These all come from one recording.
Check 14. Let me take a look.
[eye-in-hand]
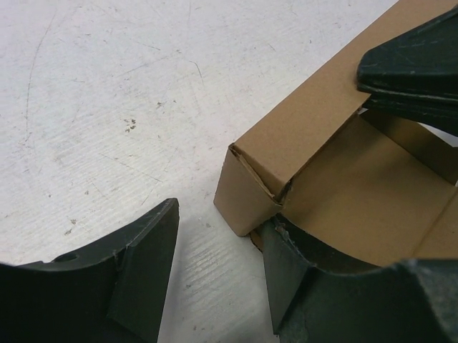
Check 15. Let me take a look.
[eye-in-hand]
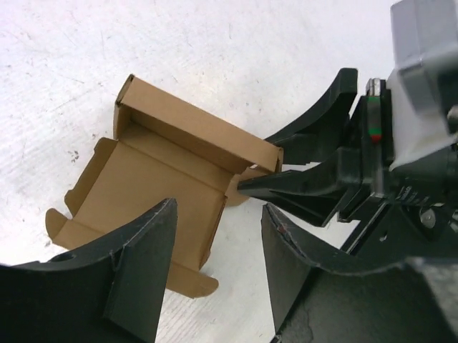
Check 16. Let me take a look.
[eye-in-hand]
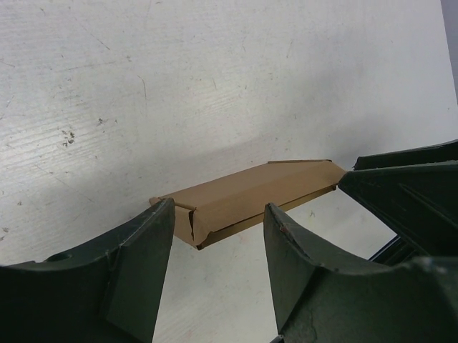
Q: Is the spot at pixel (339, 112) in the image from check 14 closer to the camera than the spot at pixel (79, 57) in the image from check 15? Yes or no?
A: Yes
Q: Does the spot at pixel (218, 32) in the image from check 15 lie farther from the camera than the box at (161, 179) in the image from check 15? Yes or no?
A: Yes
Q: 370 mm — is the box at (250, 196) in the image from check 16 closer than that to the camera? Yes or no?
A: Yes
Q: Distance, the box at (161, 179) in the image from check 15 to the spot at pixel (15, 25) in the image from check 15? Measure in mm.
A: 212 mm
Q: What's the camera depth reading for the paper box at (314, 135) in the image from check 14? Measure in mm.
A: 98 mm
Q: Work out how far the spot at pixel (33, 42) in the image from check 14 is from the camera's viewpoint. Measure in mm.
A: 233 mm
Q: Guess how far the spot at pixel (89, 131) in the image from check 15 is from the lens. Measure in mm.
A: 274 mm
